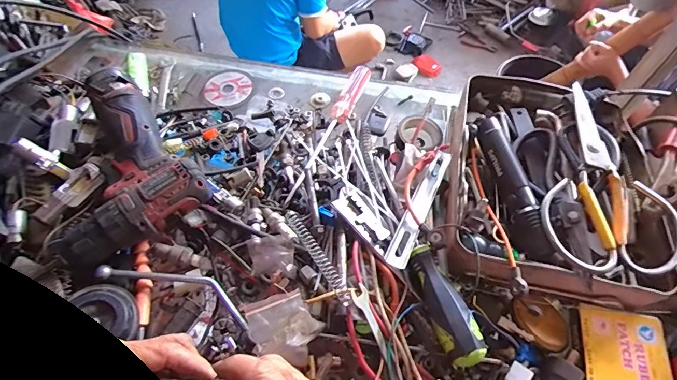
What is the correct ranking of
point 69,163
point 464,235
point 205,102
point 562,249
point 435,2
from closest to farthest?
point 562,249 < point 464,235 < point 69,163 < point 205,102 < point 435,2

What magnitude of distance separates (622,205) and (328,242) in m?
0.275

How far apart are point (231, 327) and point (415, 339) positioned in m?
0.174

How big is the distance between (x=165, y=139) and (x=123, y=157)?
9.1 cm

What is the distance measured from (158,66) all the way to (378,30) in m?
1.111

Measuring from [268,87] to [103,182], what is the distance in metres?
0.245

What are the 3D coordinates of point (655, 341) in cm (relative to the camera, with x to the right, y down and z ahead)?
(28.6, 13.7, 34.7)

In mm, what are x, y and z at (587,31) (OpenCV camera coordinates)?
(828, -527, 1279)

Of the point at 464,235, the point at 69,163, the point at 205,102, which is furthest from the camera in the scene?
the point at 205,102

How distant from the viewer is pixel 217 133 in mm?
489

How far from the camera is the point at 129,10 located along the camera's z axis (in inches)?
89.06

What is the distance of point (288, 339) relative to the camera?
1.072 feet

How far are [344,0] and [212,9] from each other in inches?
31.27

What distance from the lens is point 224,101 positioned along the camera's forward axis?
53.1 centimetres

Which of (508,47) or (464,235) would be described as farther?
(508,47)

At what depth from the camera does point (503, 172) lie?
0.388 meters

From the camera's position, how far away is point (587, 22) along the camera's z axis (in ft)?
4.148

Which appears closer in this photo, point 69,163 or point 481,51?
point 69,163

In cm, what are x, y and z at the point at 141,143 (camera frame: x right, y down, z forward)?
(-21.1, -5.0, 41.1)

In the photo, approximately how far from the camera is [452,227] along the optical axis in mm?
367

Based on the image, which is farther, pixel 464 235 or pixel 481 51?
pixel 481 51

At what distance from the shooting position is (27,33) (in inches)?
23.09

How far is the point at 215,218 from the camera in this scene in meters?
0.424
